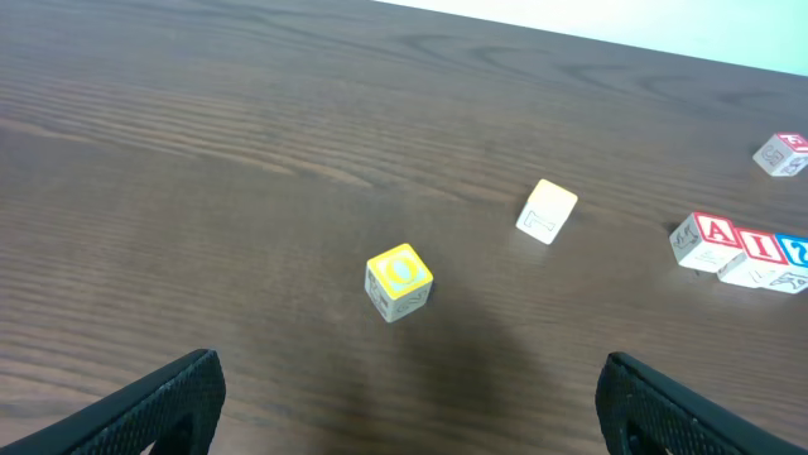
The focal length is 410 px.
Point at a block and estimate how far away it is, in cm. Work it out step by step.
Pixel: (397, 273)
Endpoints: (381, 254), (415, 308)
Size in pixels = sqrt((415 - 381)^2 + (308 - 254)^2) = 64 px
Real size ≈ 4.0 cm
Depth = focal length * real size / size in pixels = 410 * 4.0 / 64 = 25.6 cm
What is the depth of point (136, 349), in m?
0.221
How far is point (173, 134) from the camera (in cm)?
33.2
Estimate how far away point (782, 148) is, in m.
0.392
